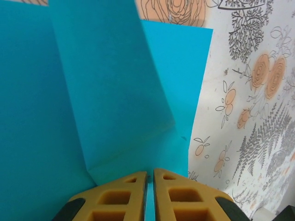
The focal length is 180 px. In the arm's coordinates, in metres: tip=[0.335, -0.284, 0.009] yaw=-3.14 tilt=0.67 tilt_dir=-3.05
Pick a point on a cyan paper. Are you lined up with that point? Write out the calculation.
Cyan paper: pixel (106, 83)
Going straight down, the gripper lands at: (145, 174)
Gap right in the picture ≈ -0.018 m
Gap up in the picture ≈ 0.053 m
Picture right, in the arm's axes = (cos(yaw), sin(yaw)) = (cos(-3.14), sin(-3.14)) = (-1.000, -0.002)
Picture up, in the arm's axes = (-sin(yaw), cos(yaw)) = (0.002, -1.000)
Move = gap right · picture right + gap up · picture up = -0.018 · (-1.000, -0.002) + 0.053 · (0.002, -1.000) = (0.018, -0.053) m
New position = tip + move = (0.335, -0.284) + (0.018, -0.053) = (0.353, -0.337) m
Distance to move = √(0.018² + (-0.053)²) = 0.056 m
Lined up (within 0.02 m)? 0.056 ≥ 0.02, so no
